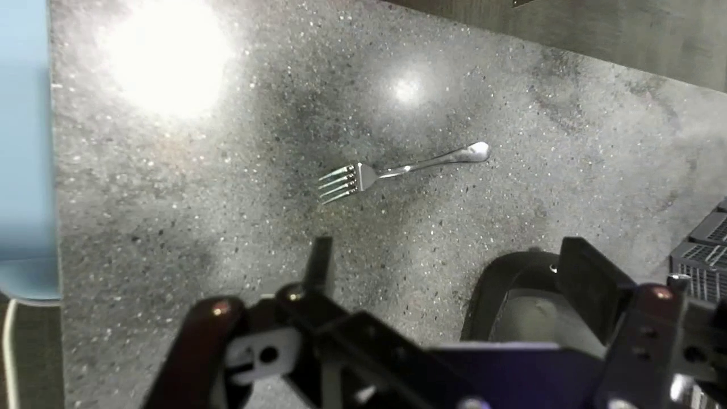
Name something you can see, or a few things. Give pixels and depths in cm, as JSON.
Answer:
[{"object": "counter", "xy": [188, 227], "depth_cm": 29.4}, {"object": "chair", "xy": [25, 147], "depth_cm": 25.7}, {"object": "fork", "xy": [406, 168], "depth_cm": 37.5}]

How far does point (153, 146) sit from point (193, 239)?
0.07m

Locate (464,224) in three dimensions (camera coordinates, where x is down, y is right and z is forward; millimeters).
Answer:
(19, 99, 420)

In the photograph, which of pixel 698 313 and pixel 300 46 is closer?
pixel 698 313

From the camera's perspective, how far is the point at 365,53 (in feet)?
1.11

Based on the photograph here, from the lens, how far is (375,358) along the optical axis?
0.272ft

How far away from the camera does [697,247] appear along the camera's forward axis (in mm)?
641

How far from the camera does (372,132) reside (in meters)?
0.35

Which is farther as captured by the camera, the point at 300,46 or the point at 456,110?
the point at 456,110

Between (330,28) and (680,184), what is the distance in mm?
593

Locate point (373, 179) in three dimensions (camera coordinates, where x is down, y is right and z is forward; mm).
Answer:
(-22, 6, 360)

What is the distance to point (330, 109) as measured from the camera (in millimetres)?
330

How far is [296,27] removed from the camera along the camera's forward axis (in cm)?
30.7

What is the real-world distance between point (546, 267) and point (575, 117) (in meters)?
0.19

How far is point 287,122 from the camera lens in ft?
1.04

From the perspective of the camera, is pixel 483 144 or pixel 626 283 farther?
pixel 483 144

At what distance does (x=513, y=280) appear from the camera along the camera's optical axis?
0.41 m

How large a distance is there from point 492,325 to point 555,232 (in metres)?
0.16
